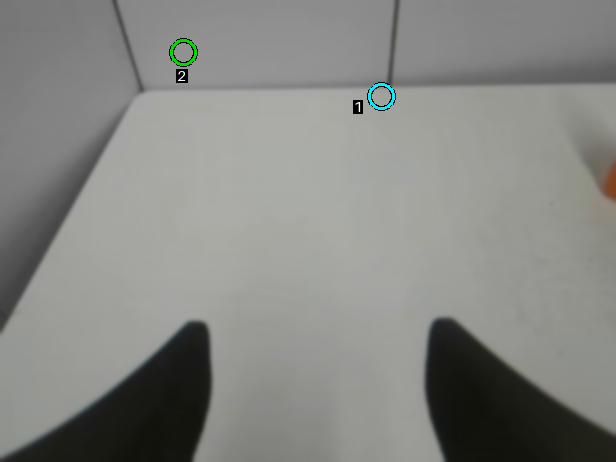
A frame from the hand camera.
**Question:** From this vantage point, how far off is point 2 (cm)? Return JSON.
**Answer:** {"value_cm": 69.9}

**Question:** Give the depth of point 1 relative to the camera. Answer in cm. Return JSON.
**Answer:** {"value_cm": 70.0}

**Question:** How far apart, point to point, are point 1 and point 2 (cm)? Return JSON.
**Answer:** {"value_cm": 29.8}

